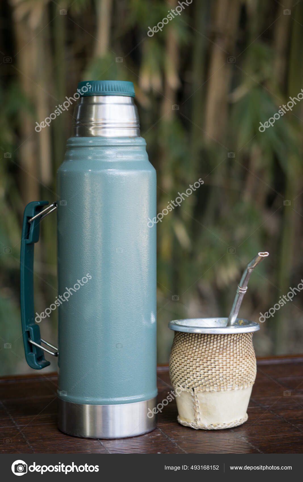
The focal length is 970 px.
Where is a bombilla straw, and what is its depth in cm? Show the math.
Position in the image: (243, 287)
Edge pixels: (227, 326), (259, 252)
Size in the image = √((259 - 227)² + (326 - 252)²) = 81 px
Real size ≈ 8.0 cm
Depth = focal length · real size / size in the image = 970 · 8.0 / 81 = 95.8 cm
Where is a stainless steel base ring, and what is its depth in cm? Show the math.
Position in the image: (106, 419)
Edge pixels: (58, 421), (155, 418)
Size in the image = √((155 - 58)² + (421 - 418)²) = 97 px
Real size ≈ 9.6 cm
Depth = focal length · real size / size in the image = 970 · 9.6 / 97 = 96.0 cm
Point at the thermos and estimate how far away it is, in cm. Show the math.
Position in the image: (100, 271)
Edge pixels: (97, 437), (102, 81)
Size in the image = √((102 - 97)² + (437 - 81)²) = 356 px
Real size ≈ 35.3 cm
Depth = focal length · real size / size in the image = 970 · 35.3 / 356 = 96.2 cm
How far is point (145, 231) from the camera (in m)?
0.96
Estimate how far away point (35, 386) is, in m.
1.14
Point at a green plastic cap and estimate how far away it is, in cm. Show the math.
Position in the image: (106, 88)
Edge pixels: (77, 87), (134, 89)
Size in the image = √((134 - 77)² + (89 - 87)²) = 57 px
Real size ≈ 5.6 cm
Depth = focal length · real size / size in the image = 970 · 5.6 / 57 = 95.3 cm
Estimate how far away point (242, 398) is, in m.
0.98
